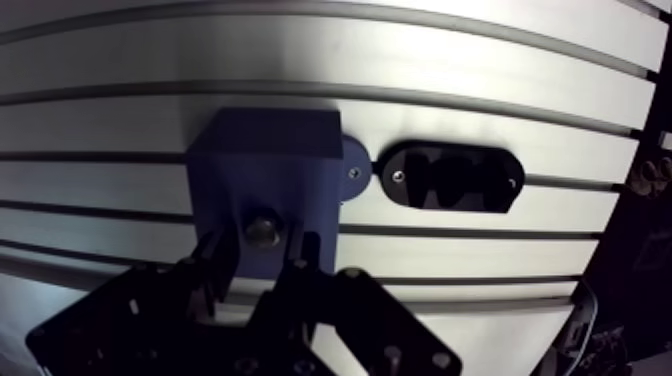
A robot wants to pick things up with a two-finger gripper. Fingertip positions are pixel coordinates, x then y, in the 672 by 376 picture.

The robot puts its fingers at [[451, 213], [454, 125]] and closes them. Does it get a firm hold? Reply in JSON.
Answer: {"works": true}

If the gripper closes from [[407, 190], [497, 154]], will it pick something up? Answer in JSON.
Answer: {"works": false, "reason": "slips"}

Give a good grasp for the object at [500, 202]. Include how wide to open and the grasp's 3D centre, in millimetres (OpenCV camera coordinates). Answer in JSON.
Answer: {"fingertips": [[454, 213], [460, 124]], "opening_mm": 66, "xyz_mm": [82, -18, 242]}

